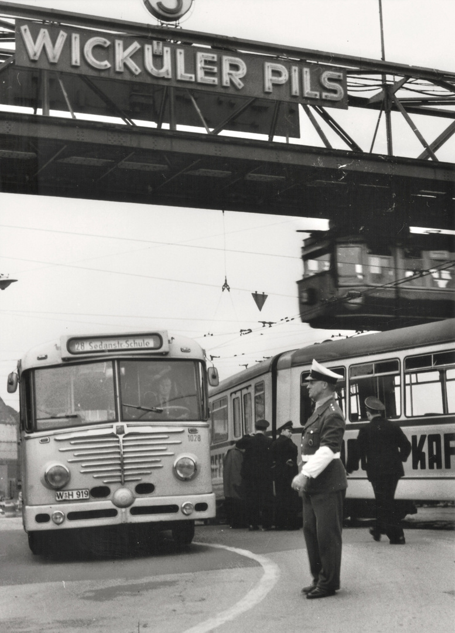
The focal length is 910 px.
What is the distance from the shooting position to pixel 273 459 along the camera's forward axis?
13.6 metres

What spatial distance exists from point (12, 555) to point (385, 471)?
15.8 feet

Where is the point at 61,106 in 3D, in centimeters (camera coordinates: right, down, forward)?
(-345, -435, 1888)

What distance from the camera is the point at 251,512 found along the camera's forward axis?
13.6 metres

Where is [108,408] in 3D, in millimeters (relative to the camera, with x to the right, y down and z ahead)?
(-1356, 1046, 10391)

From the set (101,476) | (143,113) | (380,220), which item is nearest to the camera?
(101,476)

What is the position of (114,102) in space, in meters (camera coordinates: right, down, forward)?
(-1.97, -3.72, 15.84)

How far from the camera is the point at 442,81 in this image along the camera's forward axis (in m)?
17.9

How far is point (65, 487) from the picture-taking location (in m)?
10.2

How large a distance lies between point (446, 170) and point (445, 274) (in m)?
9.00

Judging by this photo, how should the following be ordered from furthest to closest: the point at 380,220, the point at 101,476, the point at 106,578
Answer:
the point at 380,220 → the point at 101,476 → the point at 106,578

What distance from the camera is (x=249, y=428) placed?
736 inches

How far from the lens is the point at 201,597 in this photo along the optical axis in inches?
277

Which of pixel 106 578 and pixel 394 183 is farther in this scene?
pixel 394 183

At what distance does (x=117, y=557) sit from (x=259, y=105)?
392 inches

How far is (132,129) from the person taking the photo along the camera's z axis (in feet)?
49.5

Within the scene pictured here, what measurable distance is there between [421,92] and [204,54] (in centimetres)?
500

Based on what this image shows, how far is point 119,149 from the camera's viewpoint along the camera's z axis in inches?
598

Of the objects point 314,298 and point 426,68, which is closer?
point 426,68

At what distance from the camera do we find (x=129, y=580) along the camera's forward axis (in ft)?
27.0

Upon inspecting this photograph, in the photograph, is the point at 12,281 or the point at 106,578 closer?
the point at 106,578

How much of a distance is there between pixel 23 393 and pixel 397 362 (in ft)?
19.8

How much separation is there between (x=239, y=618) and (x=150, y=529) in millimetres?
6043
